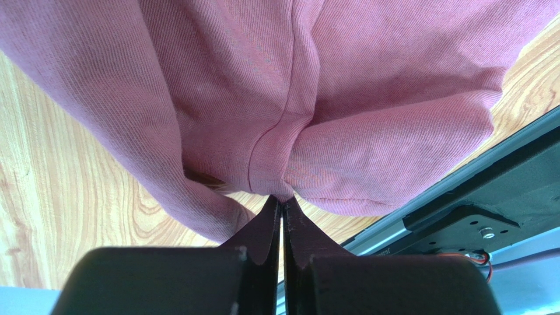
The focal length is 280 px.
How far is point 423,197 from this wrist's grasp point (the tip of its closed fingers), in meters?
0.128

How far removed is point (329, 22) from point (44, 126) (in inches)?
5.64

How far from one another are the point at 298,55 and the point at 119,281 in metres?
0.097

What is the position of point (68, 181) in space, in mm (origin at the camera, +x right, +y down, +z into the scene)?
(-132, 13, 173)

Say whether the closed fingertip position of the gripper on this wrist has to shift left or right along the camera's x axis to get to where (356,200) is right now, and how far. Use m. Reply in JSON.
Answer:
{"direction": "right", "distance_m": 0.040}

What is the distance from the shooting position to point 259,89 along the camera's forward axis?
4.59 inches

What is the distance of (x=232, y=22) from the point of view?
9.7 centimetres

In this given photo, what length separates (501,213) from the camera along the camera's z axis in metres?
0.225

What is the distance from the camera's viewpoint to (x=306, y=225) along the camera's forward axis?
3.81 inches

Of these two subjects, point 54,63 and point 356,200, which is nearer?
point 54,63

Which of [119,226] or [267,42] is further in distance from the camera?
[119,226]

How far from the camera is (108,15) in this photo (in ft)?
0.252

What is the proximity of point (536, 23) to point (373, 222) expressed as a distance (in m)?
0.168

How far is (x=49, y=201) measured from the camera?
188mm

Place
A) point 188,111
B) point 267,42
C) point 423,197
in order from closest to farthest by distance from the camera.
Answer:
point 267,42
point 188,111
point 423,197

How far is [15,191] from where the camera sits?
0.178m

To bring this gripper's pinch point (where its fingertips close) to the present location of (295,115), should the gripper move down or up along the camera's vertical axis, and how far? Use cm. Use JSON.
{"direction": "up", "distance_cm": 3.9}

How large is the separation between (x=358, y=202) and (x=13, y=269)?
33.3cm

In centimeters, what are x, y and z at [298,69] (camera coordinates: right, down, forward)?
(0.6, -3.6, 11.2)

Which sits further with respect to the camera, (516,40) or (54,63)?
(516,40)

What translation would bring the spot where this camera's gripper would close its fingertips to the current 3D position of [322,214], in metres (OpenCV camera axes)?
(0.030, 0.023, 0.069)

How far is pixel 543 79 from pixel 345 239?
18.0cm

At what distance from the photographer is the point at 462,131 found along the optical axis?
3.85 inches

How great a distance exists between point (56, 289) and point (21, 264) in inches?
3.04

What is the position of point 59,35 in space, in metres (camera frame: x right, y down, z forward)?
(-0.057, -0.032, 0.072)

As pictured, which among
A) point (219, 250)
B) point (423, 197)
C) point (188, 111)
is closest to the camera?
point (219, 250)

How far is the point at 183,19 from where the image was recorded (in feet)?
0.318
